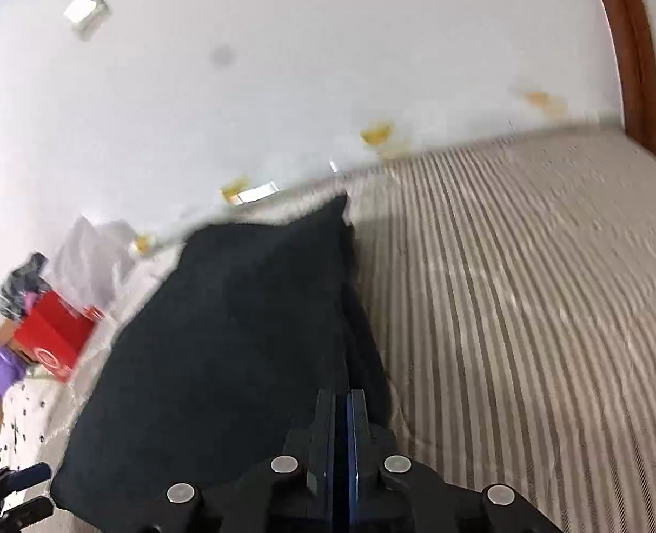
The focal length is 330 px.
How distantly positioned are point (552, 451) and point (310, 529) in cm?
14.4

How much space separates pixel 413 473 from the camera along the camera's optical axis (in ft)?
0.217

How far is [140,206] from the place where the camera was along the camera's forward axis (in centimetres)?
62.6

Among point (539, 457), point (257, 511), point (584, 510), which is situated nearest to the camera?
point (257, 511)

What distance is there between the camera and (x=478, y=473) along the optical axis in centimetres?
13.5

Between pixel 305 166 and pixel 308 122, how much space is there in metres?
0.072

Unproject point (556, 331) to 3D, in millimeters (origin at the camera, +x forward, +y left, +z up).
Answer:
(177, -147, -37)

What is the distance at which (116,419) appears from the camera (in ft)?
0.658

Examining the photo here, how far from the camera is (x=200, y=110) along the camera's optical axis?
49.3 centimetres

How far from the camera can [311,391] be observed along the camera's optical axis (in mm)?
150

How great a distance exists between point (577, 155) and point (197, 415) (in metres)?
0.468

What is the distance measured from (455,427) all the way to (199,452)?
0.144 metres

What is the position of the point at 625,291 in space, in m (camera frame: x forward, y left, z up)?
(0.168, -0.210, -0.008)

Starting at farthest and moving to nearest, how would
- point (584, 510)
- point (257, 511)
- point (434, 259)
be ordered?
point (434, 259) → point (584, 510) → point (257, 511)

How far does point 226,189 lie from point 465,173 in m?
0.389

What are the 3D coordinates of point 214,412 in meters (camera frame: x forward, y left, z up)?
(0.165, 0.064, -0.079)

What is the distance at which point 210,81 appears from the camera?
461 mm

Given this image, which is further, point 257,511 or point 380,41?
point 380,41

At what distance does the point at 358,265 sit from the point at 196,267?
15.7cm

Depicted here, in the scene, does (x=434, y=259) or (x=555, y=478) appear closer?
(x=555, y=478)

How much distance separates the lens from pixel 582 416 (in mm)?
129

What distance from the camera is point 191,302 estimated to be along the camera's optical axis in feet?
0.824

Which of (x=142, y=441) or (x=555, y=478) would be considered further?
(x=142, y=441)
